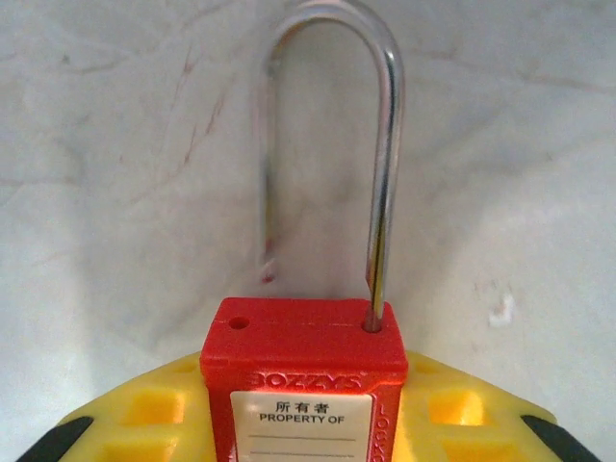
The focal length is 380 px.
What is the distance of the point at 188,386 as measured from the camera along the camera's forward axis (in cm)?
7.0

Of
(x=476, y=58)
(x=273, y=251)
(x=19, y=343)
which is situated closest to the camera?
(x=476, y=58)

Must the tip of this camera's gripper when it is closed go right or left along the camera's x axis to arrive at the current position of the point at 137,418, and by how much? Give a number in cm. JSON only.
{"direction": "left", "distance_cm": 2.9}

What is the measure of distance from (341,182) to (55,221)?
7.0cm

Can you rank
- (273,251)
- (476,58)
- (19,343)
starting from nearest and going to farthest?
(476,58), (273,251), (19,343)

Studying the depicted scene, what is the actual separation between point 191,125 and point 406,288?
0.201 ft

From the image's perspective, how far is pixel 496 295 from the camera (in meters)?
0.089

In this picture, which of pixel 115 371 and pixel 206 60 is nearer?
pixel 206 60

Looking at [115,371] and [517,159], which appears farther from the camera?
[115,371]

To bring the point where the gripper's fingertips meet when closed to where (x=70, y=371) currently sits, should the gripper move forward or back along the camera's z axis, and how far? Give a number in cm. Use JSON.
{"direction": "forward", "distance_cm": 2.2}

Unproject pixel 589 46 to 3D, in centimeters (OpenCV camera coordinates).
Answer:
(5.1, -3.3, 6.6)

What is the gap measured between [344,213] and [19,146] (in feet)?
0.244

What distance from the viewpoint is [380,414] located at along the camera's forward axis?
2.88 inches

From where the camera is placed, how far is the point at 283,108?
2.97 inches

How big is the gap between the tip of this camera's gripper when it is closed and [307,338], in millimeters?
25

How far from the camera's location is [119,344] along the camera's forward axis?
10.8 cm

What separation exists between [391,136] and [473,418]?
53 mm

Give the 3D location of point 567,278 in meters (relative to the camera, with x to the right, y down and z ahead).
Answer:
(0.061, 0.011, 0.086)

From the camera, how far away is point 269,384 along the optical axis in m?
0.071

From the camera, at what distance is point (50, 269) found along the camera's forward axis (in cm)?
9.8

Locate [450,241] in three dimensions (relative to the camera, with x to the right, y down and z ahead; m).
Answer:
(0.033, 0.002, 0.084)

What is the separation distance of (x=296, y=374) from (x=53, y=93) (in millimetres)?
76

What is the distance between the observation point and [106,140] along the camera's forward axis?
3.21 inches

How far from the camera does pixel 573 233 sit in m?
0.081

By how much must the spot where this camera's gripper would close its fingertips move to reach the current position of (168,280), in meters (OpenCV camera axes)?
(-0.035, -0.023, 0.004)
